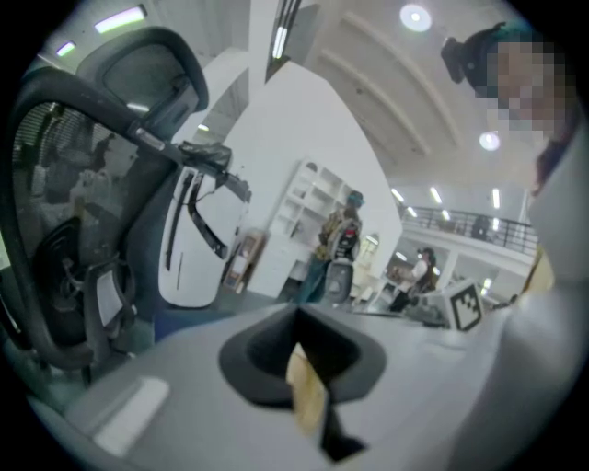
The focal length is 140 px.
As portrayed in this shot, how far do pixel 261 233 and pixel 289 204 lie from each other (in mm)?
554

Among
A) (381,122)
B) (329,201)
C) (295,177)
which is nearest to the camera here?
(295,177)

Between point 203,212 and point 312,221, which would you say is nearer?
point 203,212

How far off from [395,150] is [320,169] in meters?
5.70

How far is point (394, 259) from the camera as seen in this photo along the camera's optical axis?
5326 millimetres

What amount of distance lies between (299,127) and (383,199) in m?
2.05

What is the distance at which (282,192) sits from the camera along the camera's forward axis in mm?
1936

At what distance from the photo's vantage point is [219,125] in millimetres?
2562

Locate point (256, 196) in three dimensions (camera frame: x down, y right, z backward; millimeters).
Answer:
(-548, -548, -1852)

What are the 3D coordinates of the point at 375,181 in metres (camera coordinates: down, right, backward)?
(-1.039, 1.540, -2.351)

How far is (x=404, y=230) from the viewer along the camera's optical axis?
448.5 cm

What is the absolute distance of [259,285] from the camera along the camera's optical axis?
156.2 centimetres

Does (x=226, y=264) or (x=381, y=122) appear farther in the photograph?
(x=381, y=122)

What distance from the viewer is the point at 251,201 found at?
72.63 inches

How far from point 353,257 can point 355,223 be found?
361 millimetres

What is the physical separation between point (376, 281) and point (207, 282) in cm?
288.1

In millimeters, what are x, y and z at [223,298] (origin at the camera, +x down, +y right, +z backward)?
(626, -719, -1216)

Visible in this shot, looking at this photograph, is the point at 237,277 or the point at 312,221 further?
the point at 312,221

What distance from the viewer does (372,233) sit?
252.6cm

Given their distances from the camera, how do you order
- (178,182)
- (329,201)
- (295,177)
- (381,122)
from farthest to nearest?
(381,122) > (329,201) > (295,177) > (178,182)

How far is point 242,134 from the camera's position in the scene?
5.409 ft

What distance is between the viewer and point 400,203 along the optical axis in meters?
4.68

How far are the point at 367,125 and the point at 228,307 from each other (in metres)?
6.83
